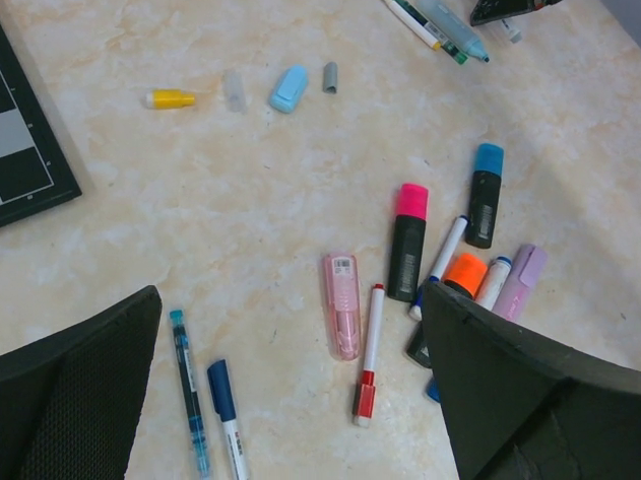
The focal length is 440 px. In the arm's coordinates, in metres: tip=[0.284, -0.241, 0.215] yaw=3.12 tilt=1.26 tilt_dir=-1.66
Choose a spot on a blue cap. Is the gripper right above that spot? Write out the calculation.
Blue cap: at (218, 378)
Going straight down, the gripper lands at: (241, 360)
Gap right in the picture ~ -0.016 m
Gap up in the picture ~ -0.013 m
Picture right, in the arm's axes = (cos(yaw), sin(yaw)) = (cos(3.12), sin(3.12)) = (-1.000, 0.022)
Picture up, in the arm's axes = (-sin(yaw), cos(yaw)) = (-0.022, -1.000)
Move = gap right * picture right + gap up * picture up = -0.016 * (-1.000, 0.022) + (-0.013) * (-0.022, -1.000) = (0.016, 0.013) m
New position = tip + move = (0.284, -0.241) + (0.016, 0.013) = (0.300, -0.228) m
Length of the move = sqrt(0.016**2 + 0.013**2) = 0.021 m
Lined up (within 0.02 m)? 0.021 >= 0.02, so no
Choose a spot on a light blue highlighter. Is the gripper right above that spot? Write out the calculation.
Light blue highlighter: at (291, 86)
Going straight down, the gripper lands at: (241, 360)
Gap right in the picture ~ 0.033 m
Gap up in the picture ~ 0.240 m
Picture right, in the arm's axes = (cos(yaw), sin(yaw)) = (cos(3.12), sin(3.12)) = (-1.000, 0.022)
Picture up, in the arm's axes = (-sin(yaw), cos(yaw)) = (-0.022, -1.000)
Move = gap right * picture right + gap up * picture up = 0.033 * (-1.000, 0.022) + 0.240 * (-0.022, -1.000) = (-0.038, -0.239) m
New position = tip + move = (0.284, -0.241) + (-0.038, -0.239) = (0.246, -0.480) m
Length of the move = sqrt((-0.038)**2 + (-0.239)**2) = 0.242 m
Lined up (within 0.02 m)? 0.242 >= 0.02, so no
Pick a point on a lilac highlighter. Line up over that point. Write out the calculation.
Lilac highlighter: at (529, 261)
Going straight down, the gripper lands at: (241, 360)
Gap right in the picture ~ 0.252 m
Gap up in the picture ~ 0.089 m
Picture right, in the arm's axes = (cos(yaw), sin(yaw)) = (cos(3.12), sin(3.12)) = (-1.000, 0.022)
Picture up, in the arm's axes = (-sin(yaw), cos(yaw)) = (-0.022, -1.000)
Move = gap right * picture right + gap up * picture up = 0.252 * (-1.000, 0.022) + 0.089 * (-0.022, -1.000) = (-0.254, -0.083) m
New position = tip + move = (0.284, -0.241) + (-0.254, -0.083) = (0.030, -0.324) m
Length of the move = sqrt((-0.254)**2 + (-0.083)**2) = 0.267 m
Lined up to begin with (within 0.02 m)? 0.267 >= 0.02, so no
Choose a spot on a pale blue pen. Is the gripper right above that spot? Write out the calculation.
Pale blue pen: at (180, 335)
Going straight down, the gripper lands at: (241, 360)
Gap right in the picture ~ -0.045 m
Gap up in the picture ~ 0.016 m
Picture right, in the arm's axes = (cos(yaw), sin(yaw)) = (cos(3.12), sin(3.12)) = (-1.000, 0.022)
Picture up, in the arm's axes = (-sin(yaw), cos(yaw)) = (-0.022, -1.000)
Move = gap right * picture right + gap up * picture up = -0.045 * (-1.000, 0.022) + 0.016 * (-0.022, -1.000) = (0.045, -0.017) m
New position = tip + move = (0.284, -0.241) + (0.045, -0.017) = (0.329, -0.258) m
Length of the move = sqrt(0.045**2 + (-0.017)**2) = 0.048 m
Lined up (within 0.02 m)? 0.048 >= 0.02, so no
